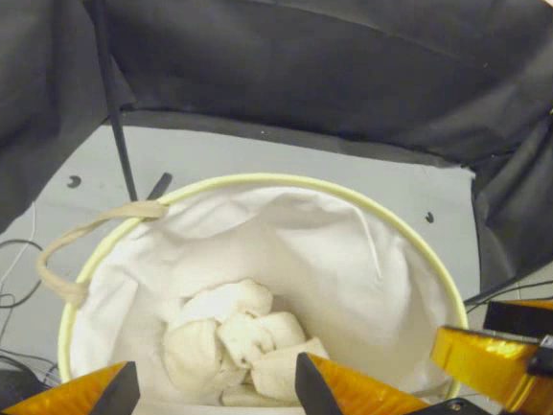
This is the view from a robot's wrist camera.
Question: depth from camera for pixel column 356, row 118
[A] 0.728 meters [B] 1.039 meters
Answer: [B] 1.039 meters

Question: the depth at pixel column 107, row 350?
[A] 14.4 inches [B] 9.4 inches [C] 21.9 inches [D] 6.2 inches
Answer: [B] 9.4 inches

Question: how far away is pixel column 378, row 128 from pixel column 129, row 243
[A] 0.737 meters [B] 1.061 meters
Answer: [B] 1.061 meters

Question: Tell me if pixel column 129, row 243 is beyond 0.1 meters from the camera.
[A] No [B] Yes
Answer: [B] Yes

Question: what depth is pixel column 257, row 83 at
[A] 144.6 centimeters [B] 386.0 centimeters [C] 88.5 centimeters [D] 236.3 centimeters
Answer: [C] 88.5 centimeters

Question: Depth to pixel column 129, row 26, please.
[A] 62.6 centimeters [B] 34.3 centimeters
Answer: [A] 62.6 centimeters

